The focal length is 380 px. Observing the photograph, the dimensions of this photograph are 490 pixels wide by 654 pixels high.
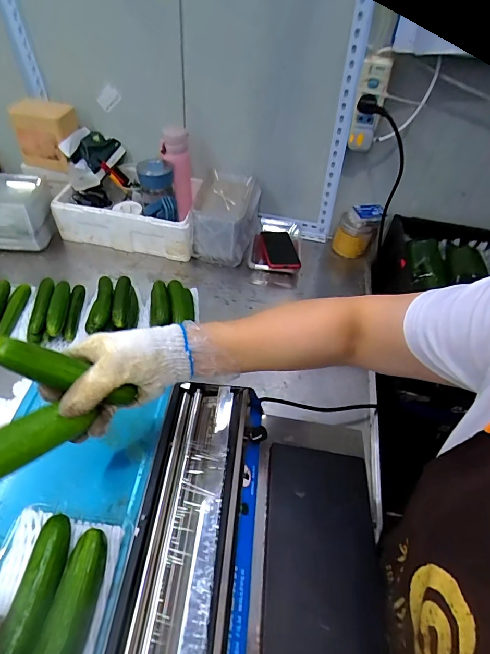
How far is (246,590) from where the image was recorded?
390mm

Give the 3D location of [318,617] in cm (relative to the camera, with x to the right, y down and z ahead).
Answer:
(7.4, 29.2, 38.5)

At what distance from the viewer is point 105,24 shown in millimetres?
913

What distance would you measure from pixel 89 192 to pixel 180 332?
74.6 cm

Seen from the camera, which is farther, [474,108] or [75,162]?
[75,162]

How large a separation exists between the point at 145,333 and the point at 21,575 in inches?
8.98

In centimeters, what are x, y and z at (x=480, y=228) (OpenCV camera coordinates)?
(54.4, -22.7, 88.4)

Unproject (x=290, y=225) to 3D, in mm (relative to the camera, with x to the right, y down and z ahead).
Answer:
(120, -267, 1006)

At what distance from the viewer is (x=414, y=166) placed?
2.715 ft

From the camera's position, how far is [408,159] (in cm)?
81.4

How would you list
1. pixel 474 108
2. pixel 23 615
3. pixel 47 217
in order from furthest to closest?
pixel 47 217 > pixel 474 108 > pixel 23 615

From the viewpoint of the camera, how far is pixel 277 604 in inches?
15.41

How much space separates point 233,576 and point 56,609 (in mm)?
168

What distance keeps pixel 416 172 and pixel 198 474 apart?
78.0 centimetres

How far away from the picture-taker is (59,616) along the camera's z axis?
287 mm

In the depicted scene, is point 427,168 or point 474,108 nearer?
point 474,108

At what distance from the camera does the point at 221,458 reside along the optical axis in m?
0.423

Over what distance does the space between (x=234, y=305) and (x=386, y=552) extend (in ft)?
1.809

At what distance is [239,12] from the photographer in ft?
1.661

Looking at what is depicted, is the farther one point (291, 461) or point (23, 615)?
point (291, 461)

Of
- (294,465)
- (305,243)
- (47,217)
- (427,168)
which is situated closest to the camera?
(294,465)

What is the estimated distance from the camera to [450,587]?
0.859 feet

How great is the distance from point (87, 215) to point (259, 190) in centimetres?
40.1
